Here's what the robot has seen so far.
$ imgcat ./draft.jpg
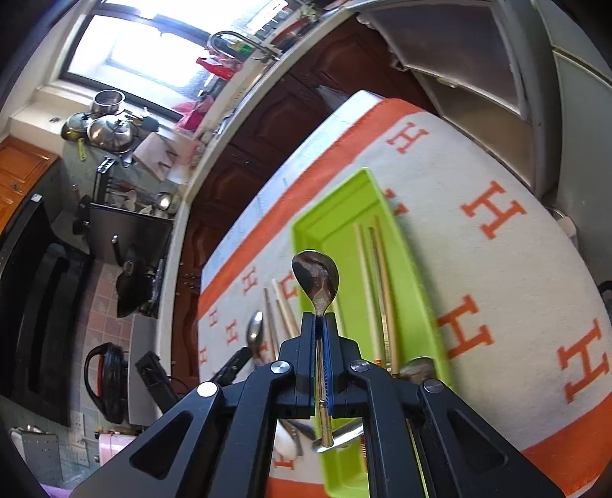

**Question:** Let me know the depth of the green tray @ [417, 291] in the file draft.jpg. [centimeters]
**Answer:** 14.9

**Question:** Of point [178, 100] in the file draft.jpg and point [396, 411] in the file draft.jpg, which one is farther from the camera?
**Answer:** point [178, 100] in the file draft.jpg

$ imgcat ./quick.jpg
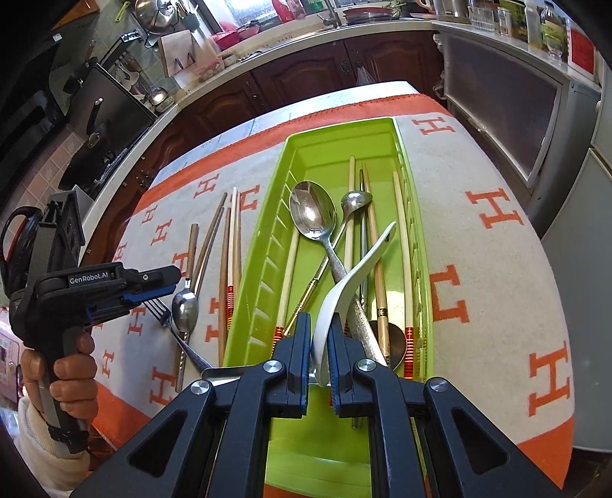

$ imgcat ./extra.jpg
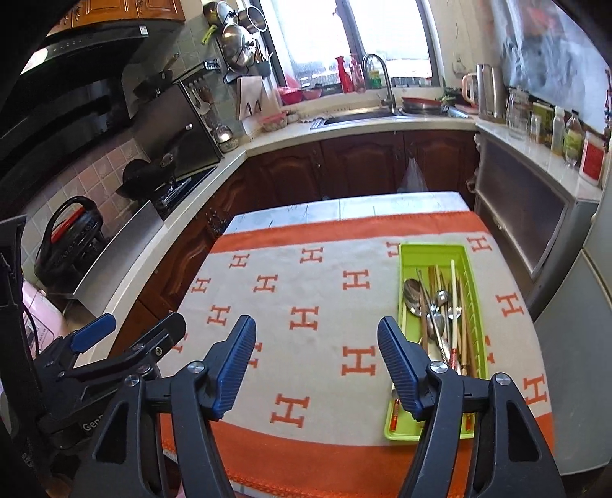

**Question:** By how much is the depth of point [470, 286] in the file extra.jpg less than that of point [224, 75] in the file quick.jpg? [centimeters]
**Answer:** 35.0

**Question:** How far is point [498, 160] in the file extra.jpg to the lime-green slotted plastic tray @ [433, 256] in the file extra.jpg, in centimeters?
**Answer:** 69.5

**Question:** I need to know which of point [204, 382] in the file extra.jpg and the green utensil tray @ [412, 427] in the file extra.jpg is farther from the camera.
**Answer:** green utensil tray @ [412, 427] in the file extra.jpg

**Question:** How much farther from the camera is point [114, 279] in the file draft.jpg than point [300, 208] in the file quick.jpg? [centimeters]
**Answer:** 75.3

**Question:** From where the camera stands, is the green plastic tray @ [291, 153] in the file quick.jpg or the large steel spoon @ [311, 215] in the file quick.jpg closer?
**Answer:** large steel spoon

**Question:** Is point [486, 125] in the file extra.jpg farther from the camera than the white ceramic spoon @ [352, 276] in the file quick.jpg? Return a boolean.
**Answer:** true

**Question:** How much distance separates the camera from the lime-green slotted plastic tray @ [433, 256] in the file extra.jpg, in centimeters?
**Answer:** 37.0

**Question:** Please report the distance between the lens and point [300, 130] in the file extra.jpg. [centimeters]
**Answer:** 100.7

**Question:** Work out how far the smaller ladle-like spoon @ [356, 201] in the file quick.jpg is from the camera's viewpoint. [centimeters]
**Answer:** 19.3

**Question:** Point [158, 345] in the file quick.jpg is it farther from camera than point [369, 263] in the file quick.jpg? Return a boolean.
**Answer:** true

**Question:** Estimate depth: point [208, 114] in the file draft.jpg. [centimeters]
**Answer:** 110.3

